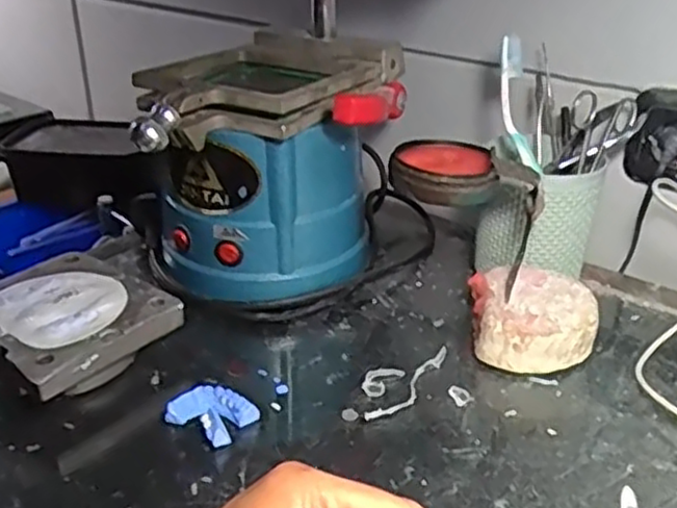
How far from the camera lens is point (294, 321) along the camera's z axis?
0.573 meters

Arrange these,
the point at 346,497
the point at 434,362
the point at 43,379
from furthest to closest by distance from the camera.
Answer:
the point at 434,362 > the point at 43,379 > the point at 346,497

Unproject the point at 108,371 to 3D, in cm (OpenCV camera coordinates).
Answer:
(-15.6, 7.9, 50.0)

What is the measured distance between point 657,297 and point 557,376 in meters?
0.163

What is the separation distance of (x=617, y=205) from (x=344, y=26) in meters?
0.283

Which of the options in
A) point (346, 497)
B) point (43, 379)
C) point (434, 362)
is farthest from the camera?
point (434, 362)

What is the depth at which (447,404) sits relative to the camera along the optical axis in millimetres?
488

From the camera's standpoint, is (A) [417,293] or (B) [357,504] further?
(A) [417,293]

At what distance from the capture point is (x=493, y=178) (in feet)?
1.605

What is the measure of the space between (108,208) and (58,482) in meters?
0.467

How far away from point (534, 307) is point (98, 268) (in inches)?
12.94

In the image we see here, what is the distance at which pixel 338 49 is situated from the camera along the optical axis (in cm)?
65.8

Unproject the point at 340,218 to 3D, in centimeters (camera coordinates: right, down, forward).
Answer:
(0.2, -2.8, 58.0)

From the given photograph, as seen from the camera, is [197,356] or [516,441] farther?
[197,356]

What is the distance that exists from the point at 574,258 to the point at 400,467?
25.1 cm

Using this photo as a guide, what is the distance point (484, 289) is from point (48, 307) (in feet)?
1.026

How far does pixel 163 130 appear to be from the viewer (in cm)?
49.1

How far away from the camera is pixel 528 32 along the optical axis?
0.634 meters

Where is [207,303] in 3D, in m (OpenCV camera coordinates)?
(-0.106, 0.040, 0.599)

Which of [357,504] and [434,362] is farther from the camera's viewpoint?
[434,362]

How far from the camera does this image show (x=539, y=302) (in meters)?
0.524

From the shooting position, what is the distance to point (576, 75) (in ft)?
2.032

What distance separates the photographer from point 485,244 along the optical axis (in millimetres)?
596
